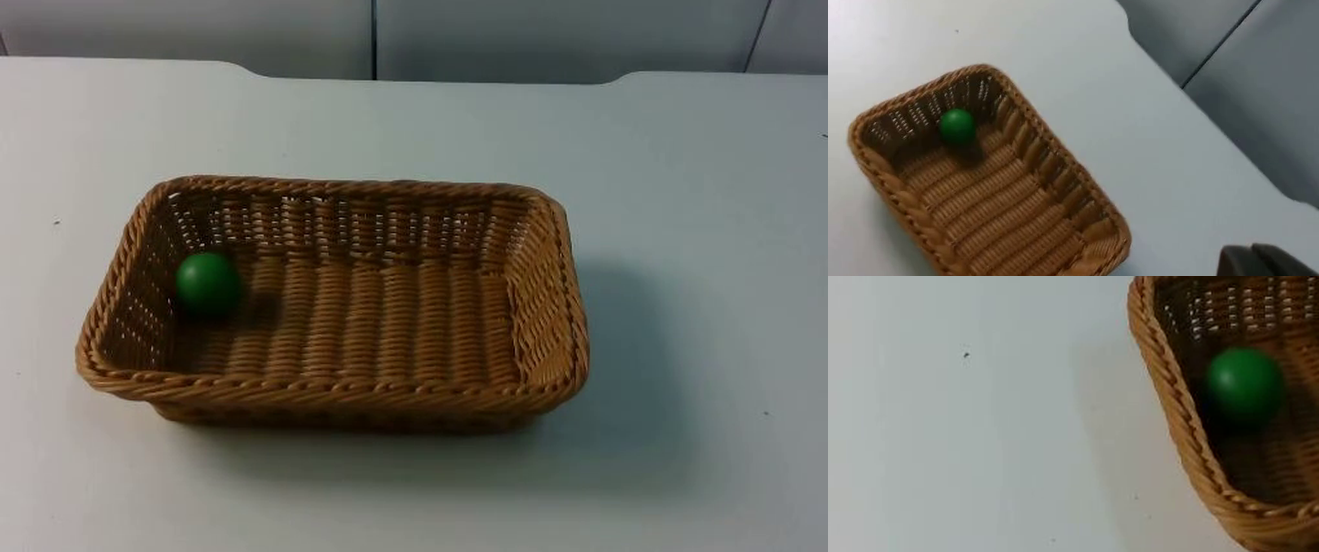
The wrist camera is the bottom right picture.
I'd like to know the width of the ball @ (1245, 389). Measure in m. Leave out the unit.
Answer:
0.043
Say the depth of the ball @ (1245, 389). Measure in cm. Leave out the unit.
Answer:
48.8
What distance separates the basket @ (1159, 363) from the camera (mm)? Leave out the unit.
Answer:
475
